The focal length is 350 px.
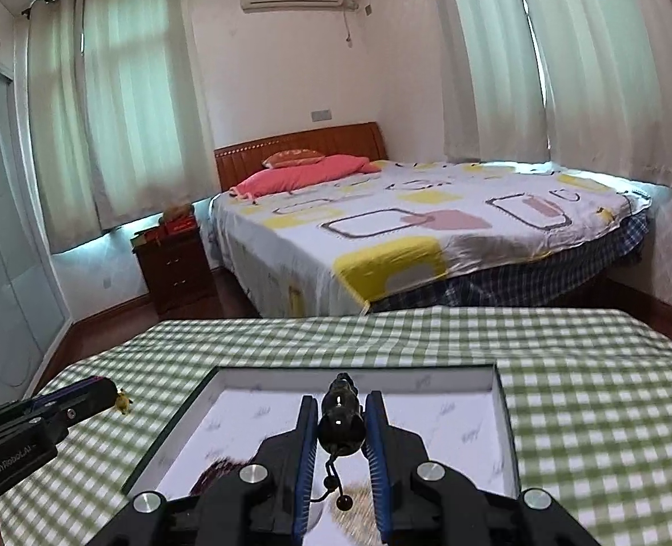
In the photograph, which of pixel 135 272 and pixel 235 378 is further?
pixel 135 272

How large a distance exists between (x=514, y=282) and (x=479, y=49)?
153.1cm

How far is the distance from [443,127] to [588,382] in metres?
2.25

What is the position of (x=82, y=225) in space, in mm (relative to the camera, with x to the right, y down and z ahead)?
(-1753, -393, 1957)

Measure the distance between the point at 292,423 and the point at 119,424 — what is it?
252 millimetres

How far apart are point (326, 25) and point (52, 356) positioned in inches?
126.43

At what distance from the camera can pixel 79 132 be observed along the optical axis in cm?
178.8

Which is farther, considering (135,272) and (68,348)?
(135,272)

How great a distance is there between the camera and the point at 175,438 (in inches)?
12.36

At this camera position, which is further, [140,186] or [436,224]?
[140,186]

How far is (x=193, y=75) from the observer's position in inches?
80.08

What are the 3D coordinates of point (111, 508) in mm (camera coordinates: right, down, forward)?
(-234, 229, 240)

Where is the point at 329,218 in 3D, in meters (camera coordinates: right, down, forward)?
(-0.018, -0.148, 0.941)

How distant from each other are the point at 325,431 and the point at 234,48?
9.546ft

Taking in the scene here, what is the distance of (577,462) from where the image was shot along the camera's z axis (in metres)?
0.22

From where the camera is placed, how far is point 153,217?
2251 mm

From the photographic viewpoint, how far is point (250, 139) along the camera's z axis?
2490mm

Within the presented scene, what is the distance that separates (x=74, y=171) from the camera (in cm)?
184.5

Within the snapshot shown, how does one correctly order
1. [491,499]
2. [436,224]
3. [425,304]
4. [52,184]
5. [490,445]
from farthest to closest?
[52,184], [436,224], [425,304], [490,445], [491,499]

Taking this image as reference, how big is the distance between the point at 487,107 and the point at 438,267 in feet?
4.93

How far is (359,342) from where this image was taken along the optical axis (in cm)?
49.0

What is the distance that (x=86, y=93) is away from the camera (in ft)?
5.63

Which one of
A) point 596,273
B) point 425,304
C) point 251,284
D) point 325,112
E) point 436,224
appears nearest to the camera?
point 425,304
